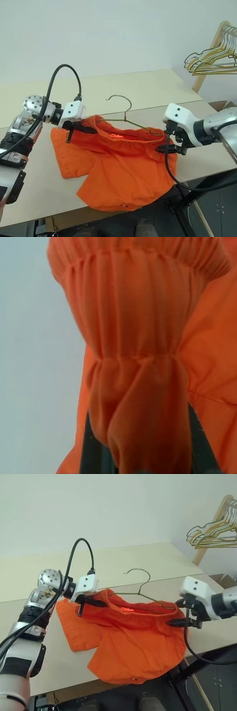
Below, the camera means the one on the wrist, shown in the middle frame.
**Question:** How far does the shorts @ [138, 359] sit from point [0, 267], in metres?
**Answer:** 0.456 m.

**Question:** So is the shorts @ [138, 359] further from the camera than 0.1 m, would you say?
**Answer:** Nope.

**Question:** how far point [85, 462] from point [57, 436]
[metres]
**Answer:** 0.179 m.

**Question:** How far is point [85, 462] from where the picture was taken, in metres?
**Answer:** 0.065 m.

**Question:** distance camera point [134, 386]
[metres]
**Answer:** 0.067 m.

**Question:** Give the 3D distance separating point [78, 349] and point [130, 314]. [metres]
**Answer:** 0.207 m.

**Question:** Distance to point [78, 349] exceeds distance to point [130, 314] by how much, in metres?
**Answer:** 0.200 m.

